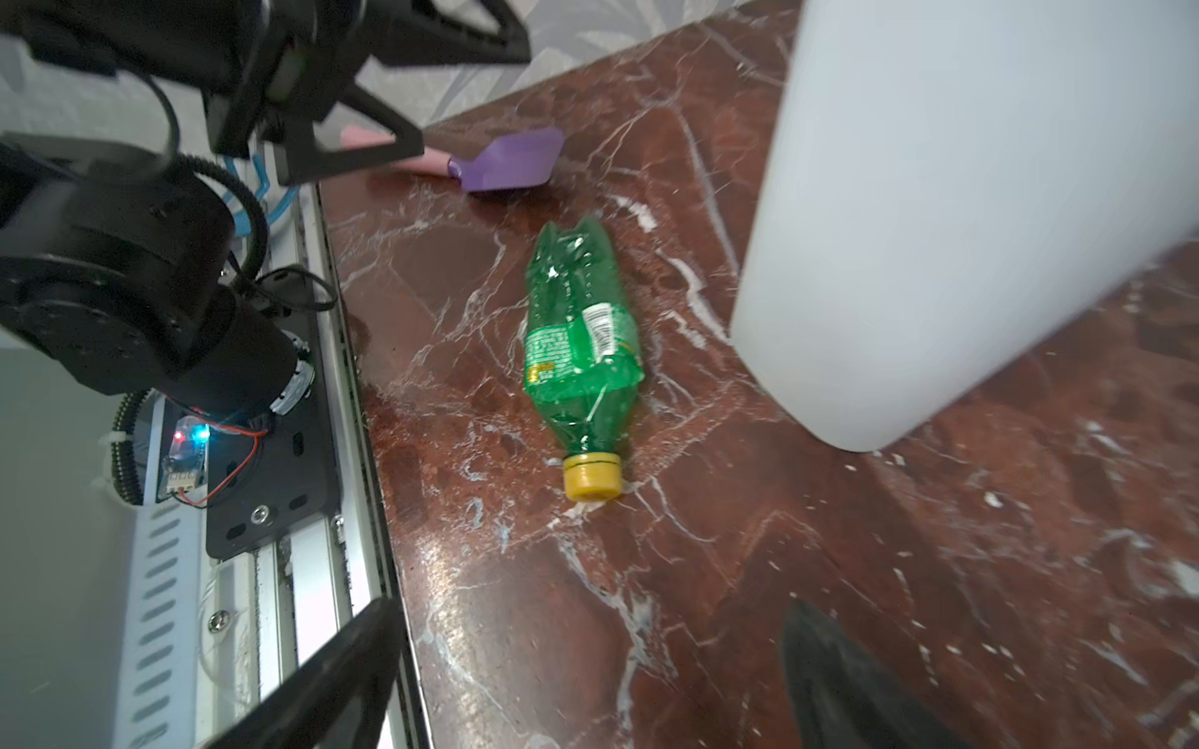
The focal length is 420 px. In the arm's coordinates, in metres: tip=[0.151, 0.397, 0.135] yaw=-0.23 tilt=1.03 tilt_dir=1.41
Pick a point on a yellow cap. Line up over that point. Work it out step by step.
Yellow cap: at (593, 469)
Where the gripper would land: (610, 639)
Error right in the image ≈ -0.003 m
Error up in the image ≈ 0.067 m
Image right, in the arm's axes = (cos(yaw), sin(yaw)) = (cos(-0.23), sin(-0.23)) = (0.974, -0.228)
Image up, in the arm's axes = (-sin(yaw), cos(yaw)) = (0.228, 0.974)
Move = error right × image right + error up × image up = -0.003 × (0.974, -0.228) + 0.067 × (0.228, 0.974) = (0.012, 0.066) m
Goal = tip + move = (0.151, 0.397) + (0.012, 0.066) = (0.163, 0.463) m
Distance to move = √(0.012² + 0.066²) = 0.067 m
Already lined up (within 0.02 m)? 0.067 ≥ 0.02, so no
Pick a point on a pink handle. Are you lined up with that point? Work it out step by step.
Pink handle: at (434, 157)
Where the gripper would land: (610, 639)
Error right in the image ≈ -0.136 m
Error up in the image ≈ 0.342 m
Image right, in the arm's axes = (cos(yaw), sin(yaw)) = (cos(-0.23), sin(-0.23)) = (0.974, -0.228)
Image up, in the arm's axes = (-sin(yaw), cos(yaw)) = (0.228, 0.974)
Move = error right × image right + error up × image up = -0.136 × (0.974, -0.228) + 0.342 × (0.228, 0.974) = (-0.054, 0.364) m
Goal = tip + move = (0.151, 0.397) + (-0.054, 0.364) = (0.097, 0.761) m
Distance to move = √((-0.054)² + 0.364²) = 0.368 m
Lined up (within 0.02 m)? 0.368 ≥ 0.02, so no
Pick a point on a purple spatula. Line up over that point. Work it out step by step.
Purple spatula: at (514, 162)
Where the gripper would land: (610, 639)
Error right in the image ≈ -0.067 m
Error up in the image ≈ 0.338 m
Image right, in the arm's axes = (cos(yaw), sin(yaw)) = (cos(-0.23), sin(-0.23)) = (0.974, -0.228)
Image up, in the arm's axes = (-sin(yaw), cos(yaw)) = (0.228, 0.974)
Move = error right × image right + error up × image up = -0.067 × (0.974, -0.228) + 0.338 × (0.228, 0.974) = (0.012, 0.344) m
Goal = tip + move = (0.151, 0.397) + (0.012, 0.344) = (0.163, 0.741) m
Distance to move = √(0.012² + 0.344²) = 0.344 m
Already lined up (within 0.02 m)? 0.344 ≥ 0.02, so no
